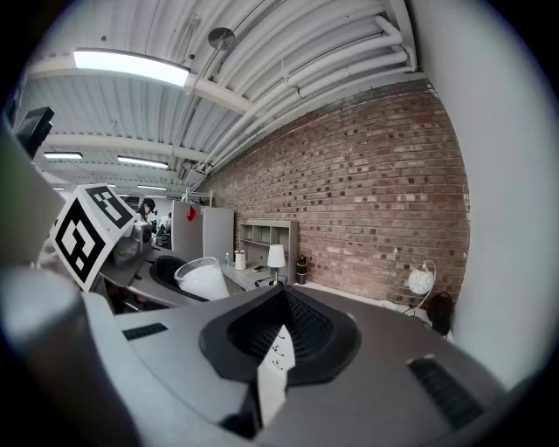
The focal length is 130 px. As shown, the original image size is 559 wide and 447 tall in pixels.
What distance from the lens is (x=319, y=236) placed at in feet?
3.793

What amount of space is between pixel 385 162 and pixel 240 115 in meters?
1.981

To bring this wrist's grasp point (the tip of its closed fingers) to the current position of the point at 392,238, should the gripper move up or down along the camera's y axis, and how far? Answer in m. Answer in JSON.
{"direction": "down", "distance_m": 0.056}

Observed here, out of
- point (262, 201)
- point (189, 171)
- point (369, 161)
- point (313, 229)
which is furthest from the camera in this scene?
point (189, 171)

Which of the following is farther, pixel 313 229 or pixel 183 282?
pixel 313 229

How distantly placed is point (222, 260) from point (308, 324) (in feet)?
7.266

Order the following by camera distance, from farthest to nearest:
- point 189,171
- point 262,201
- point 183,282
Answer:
point 189,171
point 262,201
point 183,282

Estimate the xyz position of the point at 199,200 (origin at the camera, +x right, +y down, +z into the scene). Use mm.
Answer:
(-1754, -479, 2498)

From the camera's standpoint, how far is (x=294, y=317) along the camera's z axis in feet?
0.267

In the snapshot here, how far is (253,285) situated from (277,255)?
1.198 feet

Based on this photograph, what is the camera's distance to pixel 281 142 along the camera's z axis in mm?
1482

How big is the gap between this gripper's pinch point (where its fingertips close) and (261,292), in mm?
15

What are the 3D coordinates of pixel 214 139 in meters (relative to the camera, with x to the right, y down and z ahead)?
(-1.345, -1.653, 2.176)

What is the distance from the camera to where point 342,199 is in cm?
100.9

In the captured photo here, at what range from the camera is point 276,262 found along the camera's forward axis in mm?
1093

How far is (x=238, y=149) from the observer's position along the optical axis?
1.936 m

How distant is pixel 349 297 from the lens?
0.890 m

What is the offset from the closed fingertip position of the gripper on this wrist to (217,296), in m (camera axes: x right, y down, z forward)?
(-0.063, 0.027, 0.018)

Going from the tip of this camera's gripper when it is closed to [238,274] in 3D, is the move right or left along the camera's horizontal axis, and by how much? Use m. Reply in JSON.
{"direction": "left", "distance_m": 0.471}

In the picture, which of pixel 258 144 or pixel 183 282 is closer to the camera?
pixel 183 282

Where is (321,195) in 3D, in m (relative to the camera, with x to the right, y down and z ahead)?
(0.348, -0.249, 1.136)

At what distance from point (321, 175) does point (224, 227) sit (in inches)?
64.14

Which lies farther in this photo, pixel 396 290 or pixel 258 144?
pixel 258 144

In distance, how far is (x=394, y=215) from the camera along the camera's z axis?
0.750 meters

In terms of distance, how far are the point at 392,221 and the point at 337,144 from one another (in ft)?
2.558

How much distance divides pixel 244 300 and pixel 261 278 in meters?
1.321

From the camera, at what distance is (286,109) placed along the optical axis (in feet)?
4.135
